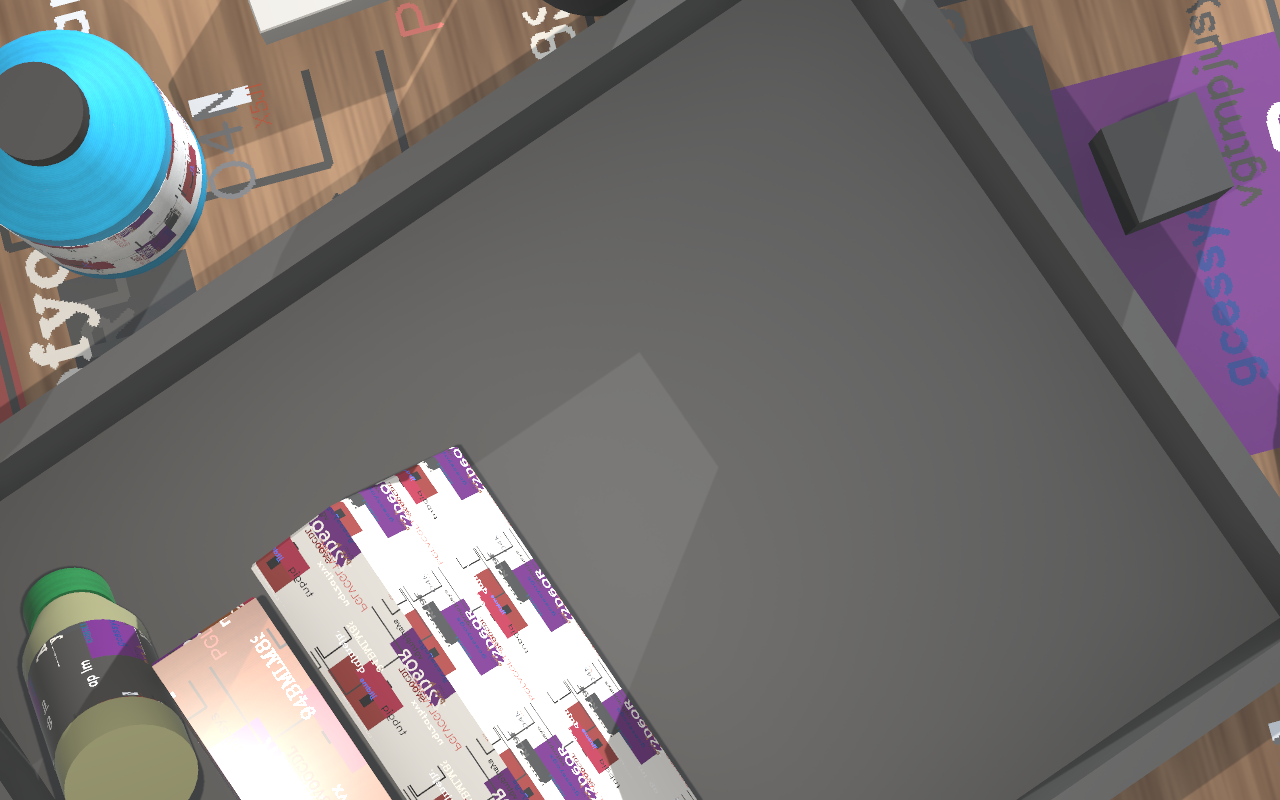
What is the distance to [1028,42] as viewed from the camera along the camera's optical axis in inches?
48.27

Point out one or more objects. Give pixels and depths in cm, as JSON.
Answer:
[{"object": "bottle", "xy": [94, 157], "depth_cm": 109.1}]

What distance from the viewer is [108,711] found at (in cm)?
109.2

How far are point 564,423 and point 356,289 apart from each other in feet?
0.28

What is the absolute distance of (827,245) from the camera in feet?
4.00

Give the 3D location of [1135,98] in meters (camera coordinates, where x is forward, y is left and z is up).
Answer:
(1.225, -0.171, 0.104)

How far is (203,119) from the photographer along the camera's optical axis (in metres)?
1.22

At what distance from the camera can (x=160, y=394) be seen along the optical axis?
3.981 ft

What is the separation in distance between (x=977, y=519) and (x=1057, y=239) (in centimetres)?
11.3

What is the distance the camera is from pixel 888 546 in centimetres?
120.9

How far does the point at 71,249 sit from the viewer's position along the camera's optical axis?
44.64 inches

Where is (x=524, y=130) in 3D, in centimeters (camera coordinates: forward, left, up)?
(118.8, 3.9, 9.0)

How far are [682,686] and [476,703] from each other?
4.41 inches

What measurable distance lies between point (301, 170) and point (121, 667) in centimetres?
20.2

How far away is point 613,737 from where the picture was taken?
116.6 centimetres
